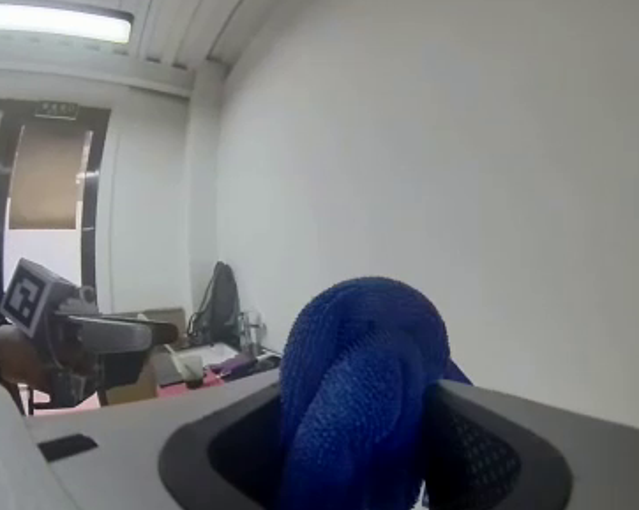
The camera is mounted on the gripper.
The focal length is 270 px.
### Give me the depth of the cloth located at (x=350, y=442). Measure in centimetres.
7.0 centimetres

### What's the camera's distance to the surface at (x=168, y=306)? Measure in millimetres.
1761 millimetres

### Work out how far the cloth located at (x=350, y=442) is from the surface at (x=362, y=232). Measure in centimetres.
63.3 centimetres

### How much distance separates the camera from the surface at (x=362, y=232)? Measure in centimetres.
68.4 centimetres

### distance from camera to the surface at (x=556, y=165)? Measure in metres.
0.304 metres

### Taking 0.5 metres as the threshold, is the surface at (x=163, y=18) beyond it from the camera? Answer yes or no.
yes

